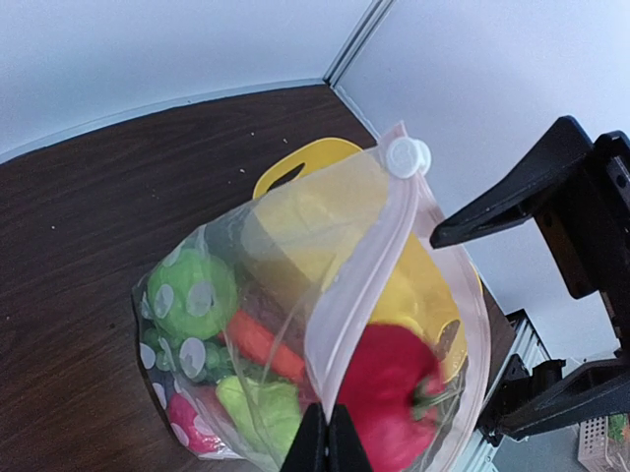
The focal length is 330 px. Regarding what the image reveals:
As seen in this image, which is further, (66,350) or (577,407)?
(66,350)

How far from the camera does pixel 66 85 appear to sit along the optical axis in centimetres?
31.3

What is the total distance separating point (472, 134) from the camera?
0.580 meters

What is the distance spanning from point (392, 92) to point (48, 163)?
65.1 cm

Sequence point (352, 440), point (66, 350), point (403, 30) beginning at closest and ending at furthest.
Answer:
point (352, 440)
point (66, 350)
point (403, 30)

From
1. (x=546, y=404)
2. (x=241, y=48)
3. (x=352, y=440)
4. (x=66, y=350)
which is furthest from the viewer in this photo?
(x=241, y=48)

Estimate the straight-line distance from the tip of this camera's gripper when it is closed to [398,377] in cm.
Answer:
5.4

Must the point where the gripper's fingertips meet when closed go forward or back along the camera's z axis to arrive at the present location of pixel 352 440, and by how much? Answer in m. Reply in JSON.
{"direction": "back", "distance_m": 0.023}

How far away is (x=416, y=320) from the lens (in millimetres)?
154

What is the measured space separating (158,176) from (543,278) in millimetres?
735

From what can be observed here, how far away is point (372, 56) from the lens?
0.644 meters

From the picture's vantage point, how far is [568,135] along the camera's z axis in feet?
0.339

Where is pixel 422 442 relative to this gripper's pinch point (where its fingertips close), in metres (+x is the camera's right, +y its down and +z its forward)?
(0.044, 0.037, 0.036)

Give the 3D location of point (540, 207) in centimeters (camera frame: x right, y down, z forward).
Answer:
(11.1, -2.0, 14.3)

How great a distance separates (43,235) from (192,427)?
0.282m

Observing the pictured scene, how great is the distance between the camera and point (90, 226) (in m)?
0.333

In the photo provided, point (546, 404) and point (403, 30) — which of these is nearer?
point (546, 404)

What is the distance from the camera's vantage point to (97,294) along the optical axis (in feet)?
1.009

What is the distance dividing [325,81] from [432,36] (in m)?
0.279

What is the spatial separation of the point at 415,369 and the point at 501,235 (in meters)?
0.592

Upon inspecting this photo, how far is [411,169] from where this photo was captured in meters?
0.120

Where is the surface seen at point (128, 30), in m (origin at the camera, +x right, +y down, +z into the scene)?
(-0.256, -0.282, 0.318)

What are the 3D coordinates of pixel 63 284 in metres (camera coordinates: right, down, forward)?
(-0.291, 0.043, 0.290)

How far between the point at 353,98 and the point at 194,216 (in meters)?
0.499

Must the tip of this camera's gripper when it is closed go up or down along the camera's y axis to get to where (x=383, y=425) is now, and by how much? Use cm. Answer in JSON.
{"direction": "down", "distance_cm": 2.1}

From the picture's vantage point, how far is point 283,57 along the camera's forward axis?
57.3cm

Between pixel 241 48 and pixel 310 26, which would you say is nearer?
pixel 241 48
